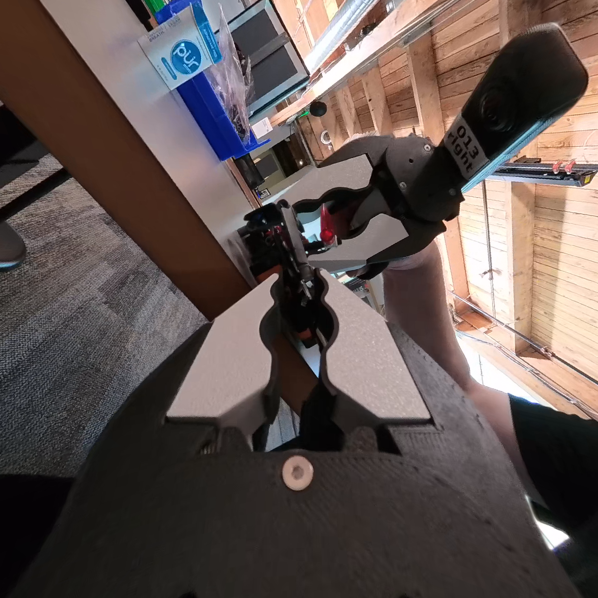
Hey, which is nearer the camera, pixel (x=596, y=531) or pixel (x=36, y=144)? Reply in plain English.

Weighing pixel (x=596, y=531) against pixel (x=36, y=144) for camera distance, the nearer is pixel (x=596, y=531).

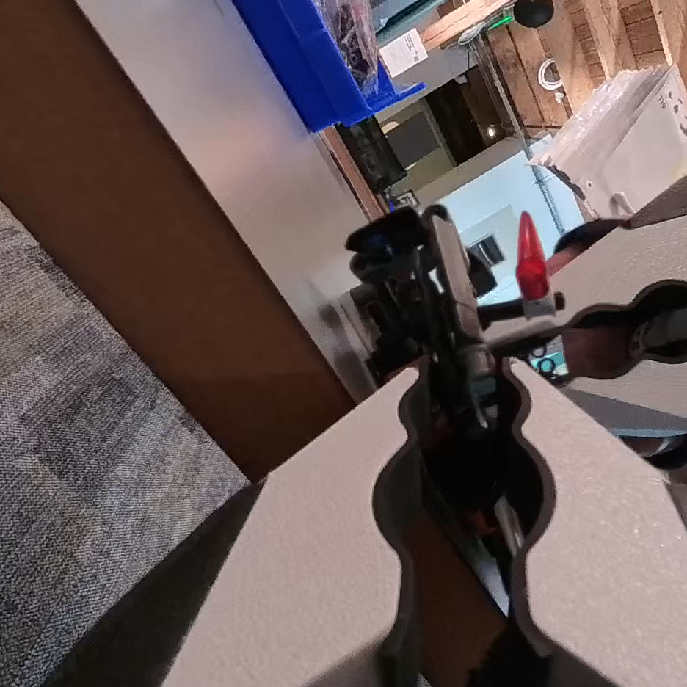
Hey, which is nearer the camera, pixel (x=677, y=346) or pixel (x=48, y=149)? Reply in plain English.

Weighing pixel (x=677, y=346) against pixel (x=48, y=149) for camera distance, the nearer is pixel (x=48, y=149).

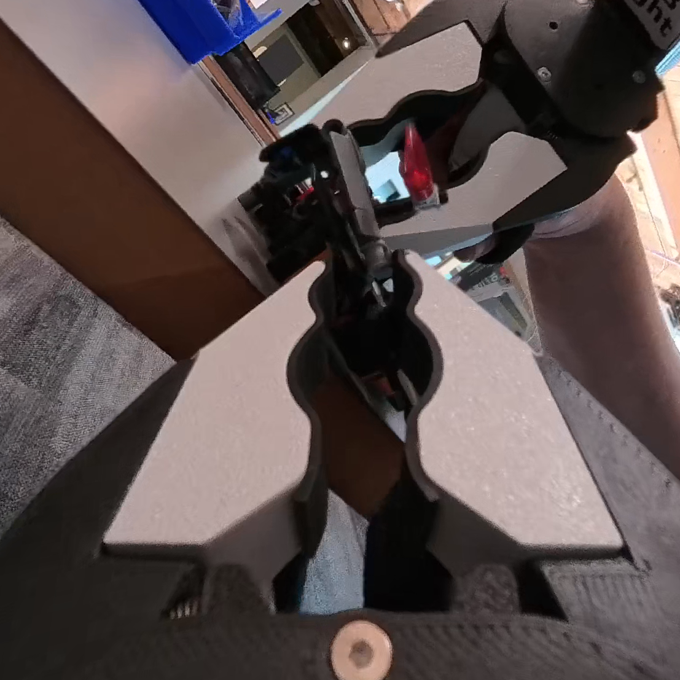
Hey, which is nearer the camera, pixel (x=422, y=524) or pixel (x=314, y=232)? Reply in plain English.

Weighing pixel (x=422, y=524) against pixel (x=314, y=232) for camera distance, the nearer is pixel (x=422, y=524).

